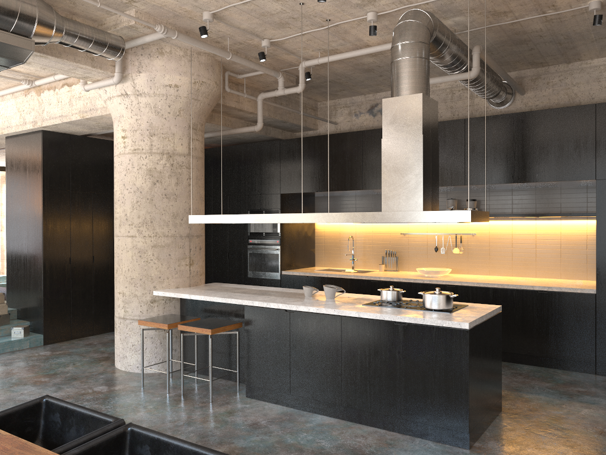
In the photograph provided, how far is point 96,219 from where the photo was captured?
316 inches

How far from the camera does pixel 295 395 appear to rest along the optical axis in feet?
15.7

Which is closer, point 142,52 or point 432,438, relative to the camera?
point 432,438

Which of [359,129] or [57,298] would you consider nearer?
[57,298]

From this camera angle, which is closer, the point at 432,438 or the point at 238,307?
the point at 432,438

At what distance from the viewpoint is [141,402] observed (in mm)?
4983

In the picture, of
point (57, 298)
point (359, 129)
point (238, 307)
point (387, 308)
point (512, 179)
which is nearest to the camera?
point (387, 308)

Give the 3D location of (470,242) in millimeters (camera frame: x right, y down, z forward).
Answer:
(2430, 219, 7627)

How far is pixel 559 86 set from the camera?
697cm

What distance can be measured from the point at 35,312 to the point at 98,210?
5.64ft

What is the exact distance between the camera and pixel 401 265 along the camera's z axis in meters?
8.23

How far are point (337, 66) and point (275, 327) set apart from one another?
150 inches

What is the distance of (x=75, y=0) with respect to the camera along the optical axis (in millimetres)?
4942

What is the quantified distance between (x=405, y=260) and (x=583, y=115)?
3292 millimetres

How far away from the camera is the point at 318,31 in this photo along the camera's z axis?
18.9 feet

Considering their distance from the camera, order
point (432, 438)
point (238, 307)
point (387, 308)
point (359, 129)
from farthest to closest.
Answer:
point (359, 129)
point (238, 307)
point (387, 308)
point (432, 438)

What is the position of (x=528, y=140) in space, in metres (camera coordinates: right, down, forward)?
(2.67, -1.04, 6.23)

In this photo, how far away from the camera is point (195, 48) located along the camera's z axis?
5.89 metres

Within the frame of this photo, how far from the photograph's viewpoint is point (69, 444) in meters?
2.33

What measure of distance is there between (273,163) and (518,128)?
3.68m

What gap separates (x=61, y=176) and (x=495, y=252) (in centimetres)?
629

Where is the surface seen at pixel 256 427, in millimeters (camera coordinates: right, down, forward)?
(-386, 1660, 4363)

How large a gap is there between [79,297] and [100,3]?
4465 millimetres
